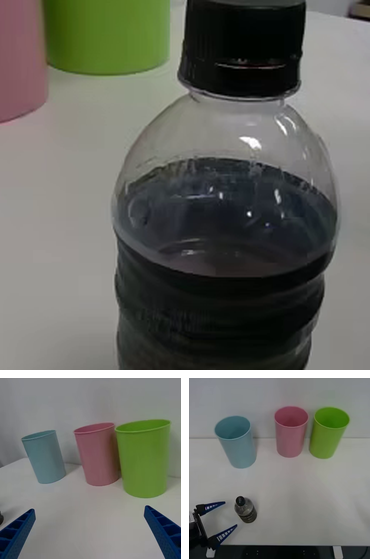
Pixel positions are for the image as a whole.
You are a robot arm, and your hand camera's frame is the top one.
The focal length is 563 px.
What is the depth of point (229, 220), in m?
0.15
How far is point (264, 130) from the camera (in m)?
0.15
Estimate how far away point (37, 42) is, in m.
0.52
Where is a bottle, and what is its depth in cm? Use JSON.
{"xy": [224, 260], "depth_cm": 14.7}
